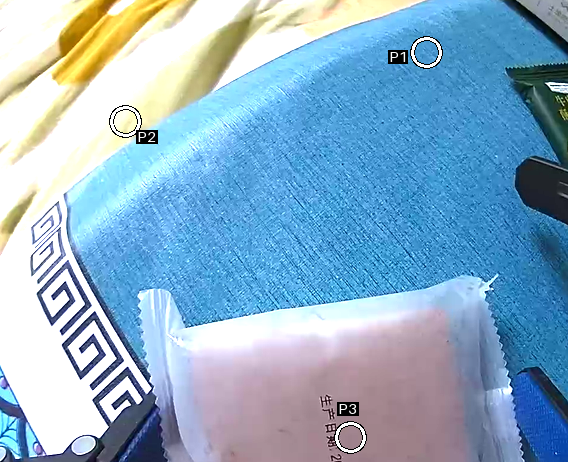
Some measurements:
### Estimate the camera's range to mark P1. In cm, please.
About 15 cm

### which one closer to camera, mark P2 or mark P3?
Mark P3

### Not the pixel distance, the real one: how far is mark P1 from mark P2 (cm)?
About 31 cm

